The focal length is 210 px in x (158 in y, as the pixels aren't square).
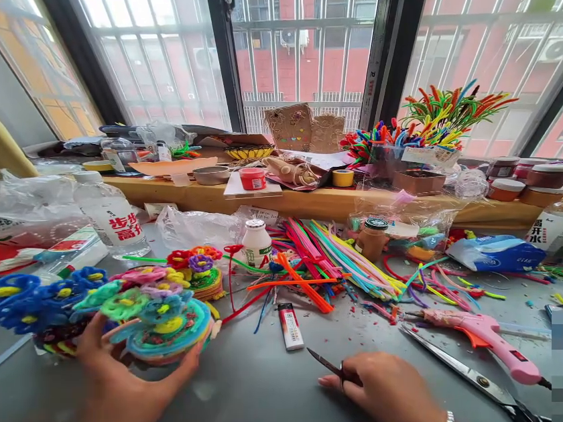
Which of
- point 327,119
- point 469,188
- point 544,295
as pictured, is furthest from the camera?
point 327,119

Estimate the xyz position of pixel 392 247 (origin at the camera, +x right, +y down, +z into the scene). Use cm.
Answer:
(26.6, 11.8, 47.0)

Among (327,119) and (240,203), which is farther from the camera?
(327,119)

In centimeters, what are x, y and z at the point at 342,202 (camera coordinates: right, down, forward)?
(14.9, -2.8, 50.4)

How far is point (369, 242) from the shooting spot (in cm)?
41.4

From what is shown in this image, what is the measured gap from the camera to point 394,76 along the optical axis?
0.83 metres

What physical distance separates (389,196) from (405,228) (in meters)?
0.11

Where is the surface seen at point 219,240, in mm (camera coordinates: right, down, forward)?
(-108, 71, 402)

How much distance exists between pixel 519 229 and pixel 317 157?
71.3 centimetres

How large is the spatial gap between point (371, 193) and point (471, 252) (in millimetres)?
258

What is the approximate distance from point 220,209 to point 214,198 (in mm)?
49

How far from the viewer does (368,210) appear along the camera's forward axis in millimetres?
502

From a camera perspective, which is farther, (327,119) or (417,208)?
(327,119)

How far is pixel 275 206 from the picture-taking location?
58.9cm

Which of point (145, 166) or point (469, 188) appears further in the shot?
point (145, 166)

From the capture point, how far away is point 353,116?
980 mm

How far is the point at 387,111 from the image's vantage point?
0.88 metres

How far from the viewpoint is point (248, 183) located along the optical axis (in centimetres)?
52.7

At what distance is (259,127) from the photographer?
1.15 m

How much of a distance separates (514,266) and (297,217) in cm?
51.0

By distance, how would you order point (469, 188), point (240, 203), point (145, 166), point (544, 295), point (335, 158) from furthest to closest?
point (335, 158) → point (145, 166) → point (240, 203) → point (469, 188) → point (544, 295)

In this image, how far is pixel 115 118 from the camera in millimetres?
1323

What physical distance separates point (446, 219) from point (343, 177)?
29.0 centimetres
